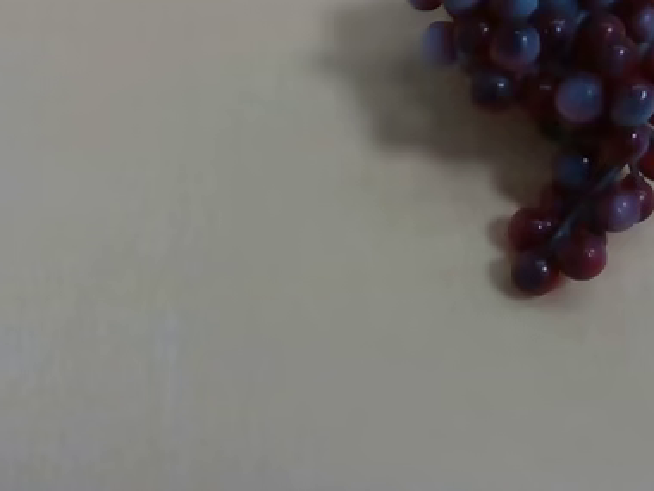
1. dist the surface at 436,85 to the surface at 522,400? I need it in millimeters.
154
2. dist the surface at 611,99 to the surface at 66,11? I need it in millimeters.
253
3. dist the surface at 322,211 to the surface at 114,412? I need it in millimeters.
117
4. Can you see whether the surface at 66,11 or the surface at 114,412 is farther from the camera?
surface at 66,11
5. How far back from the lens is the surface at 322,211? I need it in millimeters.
432
